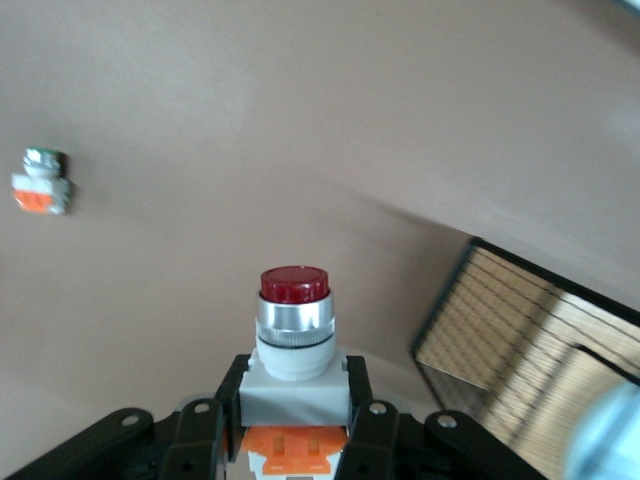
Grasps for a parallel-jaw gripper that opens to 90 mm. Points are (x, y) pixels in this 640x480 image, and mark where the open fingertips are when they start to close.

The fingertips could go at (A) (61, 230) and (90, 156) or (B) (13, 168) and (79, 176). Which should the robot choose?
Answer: B

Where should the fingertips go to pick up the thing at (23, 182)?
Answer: [[11, 176], [83, 190]]

